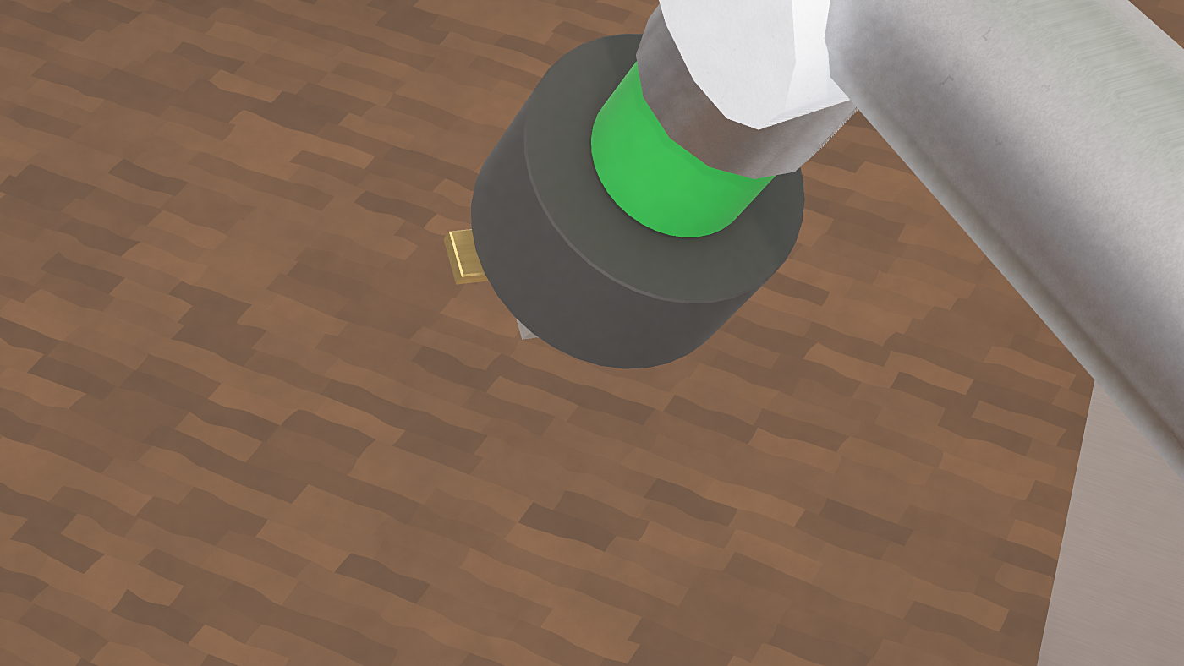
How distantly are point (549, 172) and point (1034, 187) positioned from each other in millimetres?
207

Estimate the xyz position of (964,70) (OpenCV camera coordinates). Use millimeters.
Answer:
(72, -51, 438)

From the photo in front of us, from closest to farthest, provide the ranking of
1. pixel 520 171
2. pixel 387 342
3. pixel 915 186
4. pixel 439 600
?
1. pixel 520 171
2. pixel 439 600
3. pixel 387 342
4. pixel 915 186

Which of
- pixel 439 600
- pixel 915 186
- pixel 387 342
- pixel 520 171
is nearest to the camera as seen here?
pixel 520 171

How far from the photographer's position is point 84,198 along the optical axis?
208.6 centimetres

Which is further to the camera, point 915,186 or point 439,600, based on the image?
point 915,186

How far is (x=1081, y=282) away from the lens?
402 mm

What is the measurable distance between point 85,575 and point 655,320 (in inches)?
48.60

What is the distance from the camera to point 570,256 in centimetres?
59.5

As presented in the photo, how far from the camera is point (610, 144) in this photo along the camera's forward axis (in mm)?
592

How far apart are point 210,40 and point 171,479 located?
60.1 centimetres

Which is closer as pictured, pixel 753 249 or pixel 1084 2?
pixel 1084 2

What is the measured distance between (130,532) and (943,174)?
4.677 ft

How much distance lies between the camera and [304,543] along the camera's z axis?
177.7 cm

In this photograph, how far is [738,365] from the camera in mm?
1918

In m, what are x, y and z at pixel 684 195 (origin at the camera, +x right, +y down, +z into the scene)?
(0.024, -0.035, 0.583)

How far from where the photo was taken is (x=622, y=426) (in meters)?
1.867

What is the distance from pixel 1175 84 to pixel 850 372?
1504 millimetres

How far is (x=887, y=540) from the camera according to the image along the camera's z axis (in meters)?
1.773

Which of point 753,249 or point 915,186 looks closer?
point 753,249

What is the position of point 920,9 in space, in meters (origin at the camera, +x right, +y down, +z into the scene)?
(0.066, -0.065, 0.453)

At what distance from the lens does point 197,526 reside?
1.791 metres

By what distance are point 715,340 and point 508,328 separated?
17.9 cm
